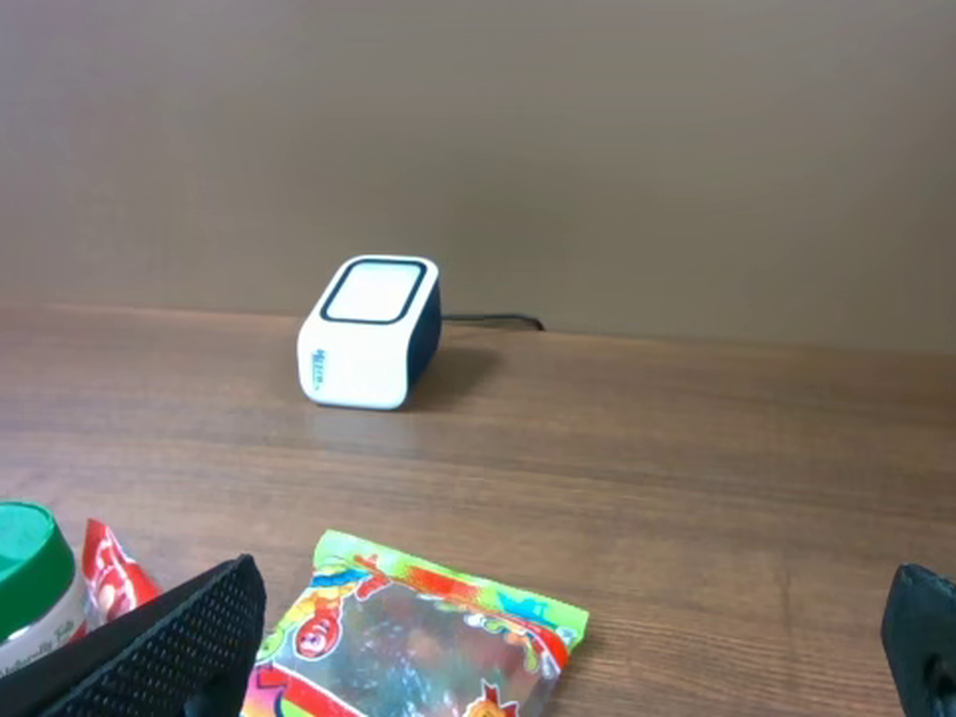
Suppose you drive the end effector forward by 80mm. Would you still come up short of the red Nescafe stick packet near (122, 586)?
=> yep
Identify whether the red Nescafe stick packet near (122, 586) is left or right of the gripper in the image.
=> From what I can see, left.
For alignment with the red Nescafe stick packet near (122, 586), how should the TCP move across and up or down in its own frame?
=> Go 218mm to the left and 157mm down.
